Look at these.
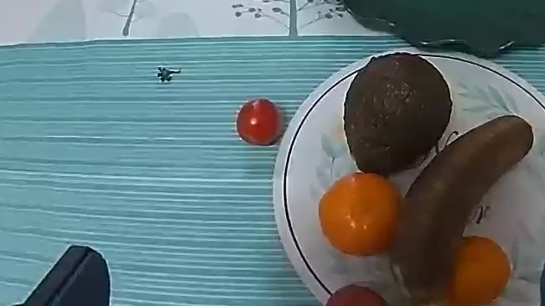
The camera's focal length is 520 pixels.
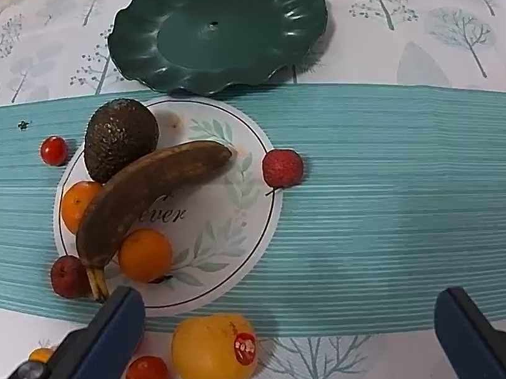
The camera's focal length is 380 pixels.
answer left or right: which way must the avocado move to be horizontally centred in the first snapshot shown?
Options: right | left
left
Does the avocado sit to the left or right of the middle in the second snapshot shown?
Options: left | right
left
